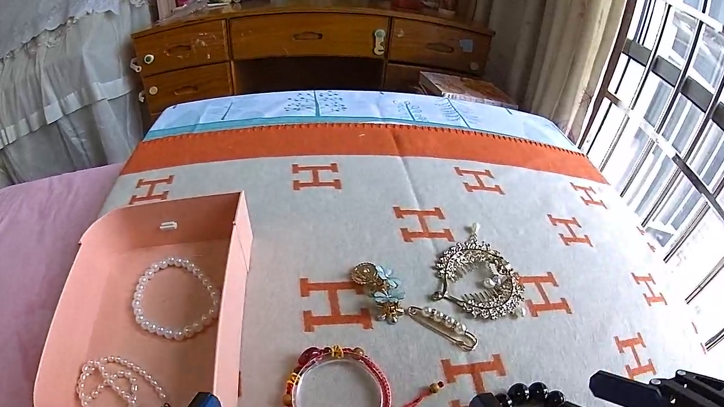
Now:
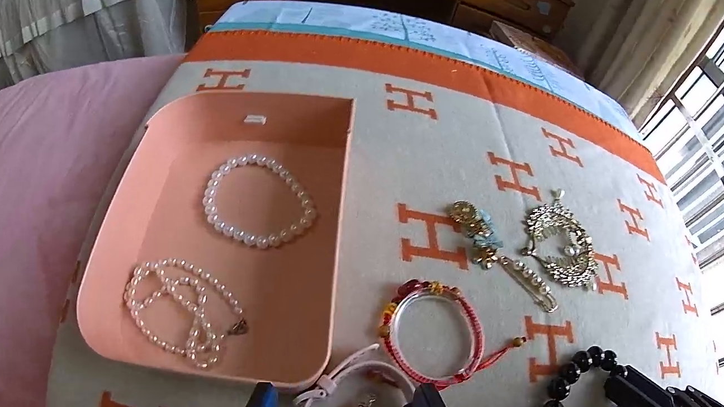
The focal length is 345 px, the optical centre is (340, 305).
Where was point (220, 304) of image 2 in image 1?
[149, 392]
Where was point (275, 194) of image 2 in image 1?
[190, 290]
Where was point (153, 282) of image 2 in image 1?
[97, 377]
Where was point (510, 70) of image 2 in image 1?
[422, 119]
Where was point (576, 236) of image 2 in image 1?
[496, 266]
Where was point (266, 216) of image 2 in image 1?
[182, 311]
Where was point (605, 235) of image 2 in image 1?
[536, 254]
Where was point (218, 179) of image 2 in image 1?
[144, 283]
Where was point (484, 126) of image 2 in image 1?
[391, 182]
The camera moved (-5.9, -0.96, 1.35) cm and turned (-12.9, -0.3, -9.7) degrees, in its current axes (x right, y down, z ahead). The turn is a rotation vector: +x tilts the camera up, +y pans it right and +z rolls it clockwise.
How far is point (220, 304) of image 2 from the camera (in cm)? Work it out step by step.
Match in image 1: (149, 392)
Lens distortion: too large to triangulate
Estimated depth ≈ 18.5 cm
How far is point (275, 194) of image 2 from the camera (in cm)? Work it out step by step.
Match in image 1: (190, 290)
Lens distortion: too large to triangulate
Estimated depth ≈ 21.3 cm
